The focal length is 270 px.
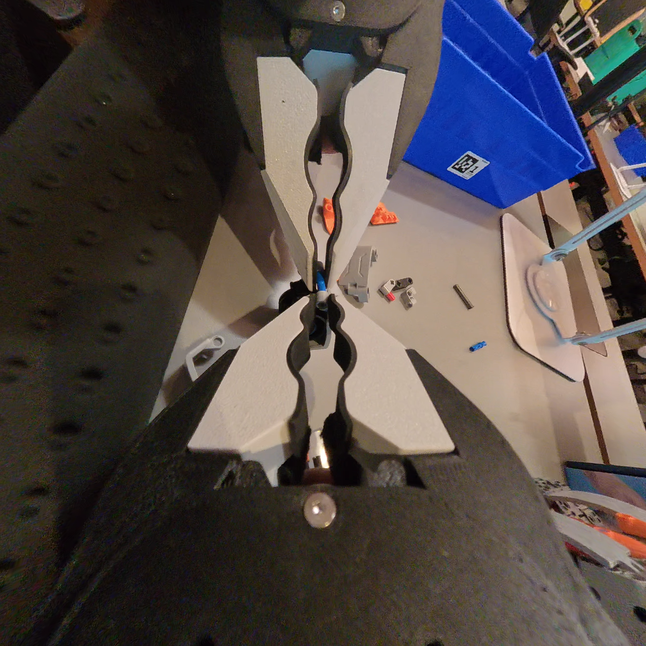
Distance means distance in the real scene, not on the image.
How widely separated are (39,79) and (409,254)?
285mm

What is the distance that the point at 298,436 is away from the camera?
75mm

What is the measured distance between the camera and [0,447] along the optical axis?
0.321 feet

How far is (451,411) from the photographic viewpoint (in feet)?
0.239

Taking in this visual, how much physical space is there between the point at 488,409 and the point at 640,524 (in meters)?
0.119

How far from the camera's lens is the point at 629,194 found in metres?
1.464

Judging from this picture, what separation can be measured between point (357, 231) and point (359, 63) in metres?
0.073

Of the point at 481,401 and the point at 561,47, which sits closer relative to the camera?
the point at 481,401

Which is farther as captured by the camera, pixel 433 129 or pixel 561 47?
pixel 561 47

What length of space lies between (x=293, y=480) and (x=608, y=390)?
516mm

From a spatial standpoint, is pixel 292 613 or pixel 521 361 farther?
pixel 521 361

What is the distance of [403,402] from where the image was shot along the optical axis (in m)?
0.075

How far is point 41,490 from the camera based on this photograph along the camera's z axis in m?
0.100

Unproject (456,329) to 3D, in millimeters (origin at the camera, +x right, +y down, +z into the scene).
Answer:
(136, 6, 278)

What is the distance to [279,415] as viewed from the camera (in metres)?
0.071

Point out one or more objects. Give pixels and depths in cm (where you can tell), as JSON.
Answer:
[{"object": "small grey connector", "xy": [321, 301]}, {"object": "grey bracket", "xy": [360, 272], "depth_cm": 21.5}]

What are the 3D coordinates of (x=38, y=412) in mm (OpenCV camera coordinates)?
(-110, 35, 105)

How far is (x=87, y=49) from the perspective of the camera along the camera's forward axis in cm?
15.8
